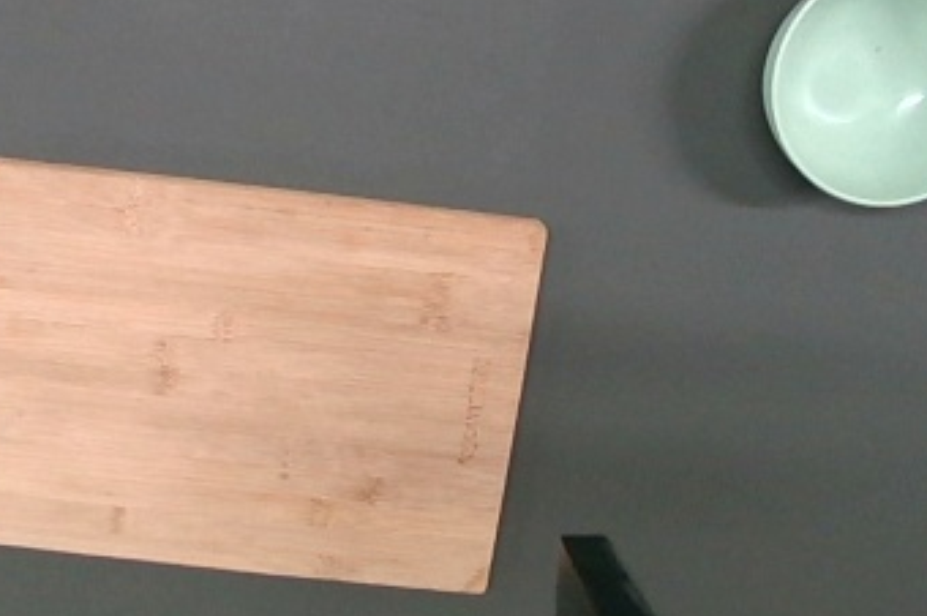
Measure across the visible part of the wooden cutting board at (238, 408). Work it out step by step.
Physical size ≈ 24.1 cm
Endpoints: (221, 568), (263, 189)
Size in the image = √((263 - 221)² + (568 - 189)²) = 381 px
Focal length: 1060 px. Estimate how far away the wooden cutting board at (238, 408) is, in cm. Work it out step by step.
Distance from the camera = focal length × physical size / size in the image = 1060 × 24.1 / 381 = 67.0 cm
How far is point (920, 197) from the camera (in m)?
0.571
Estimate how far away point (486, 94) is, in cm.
61.2
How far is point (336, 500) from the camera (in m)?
0.648
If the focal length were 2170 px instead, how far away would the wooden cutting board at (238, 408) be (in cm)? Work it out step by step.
Distance from the camera = focal length × physical size / size in the image = 2170 × 24.1 / 381 = 137.3 cm
